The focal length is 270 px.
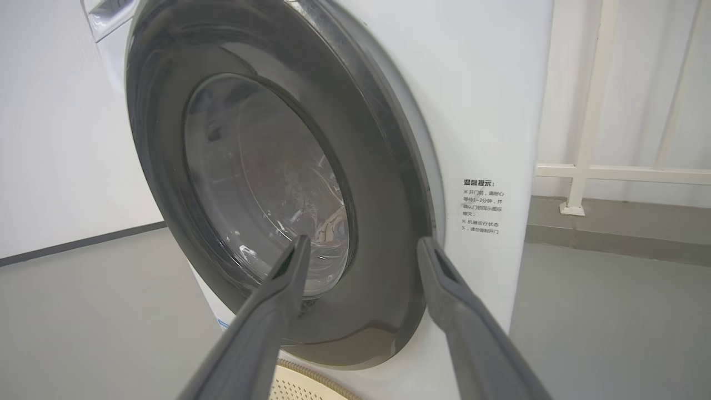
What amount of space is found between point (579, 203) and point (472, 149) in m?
0.905

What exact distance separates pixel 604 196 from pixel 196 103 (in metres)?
1.172

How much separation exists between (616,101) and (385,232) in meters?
0.930

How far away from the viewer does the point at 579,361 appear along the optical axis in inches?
20.80

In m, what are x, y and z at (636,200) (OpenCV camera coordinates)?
(0.916, 0.000, 0.851)

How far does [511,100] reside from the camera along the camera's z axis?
175 millimetres

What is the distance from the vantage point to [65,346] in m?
0.755

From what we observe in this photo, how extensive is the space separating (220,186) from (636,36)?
3.462 ft

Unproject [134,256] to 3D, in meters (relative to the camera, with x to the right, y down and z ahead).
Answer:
(-1.005, 0.257, 1.195)

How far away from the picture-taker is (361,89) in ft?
0.595

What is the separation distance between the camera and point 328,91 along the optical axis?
0.650 ft

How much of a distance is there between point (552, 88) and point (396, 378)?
0.892 meters

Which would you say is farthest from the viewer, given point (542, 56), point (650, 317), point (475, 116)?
point (650, 317)

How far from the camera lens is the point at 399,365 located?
344 mm

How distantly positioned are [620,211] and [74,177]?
7.382 feet

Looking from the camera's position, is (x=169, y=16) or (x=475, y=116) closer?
(x=475, y=116)

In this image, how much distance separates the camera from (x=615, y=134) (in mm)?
766

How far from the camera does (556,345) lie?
1.858ft

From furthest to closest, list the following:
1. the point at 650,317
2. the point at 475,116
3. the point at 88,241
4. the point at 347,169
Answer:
the point at 88,241
the point at 650,317
the point at 347,169
the point at 475,116

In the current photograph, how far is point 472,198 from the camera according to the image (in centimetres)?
21.3

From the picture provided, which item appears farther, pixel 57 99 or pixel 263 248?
pixel 57 99

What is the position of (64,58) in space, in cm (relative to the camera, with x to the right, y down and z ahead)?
(-122.2, -59.4, 104.9)

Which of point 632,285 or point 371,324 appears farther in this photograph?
point 632,285
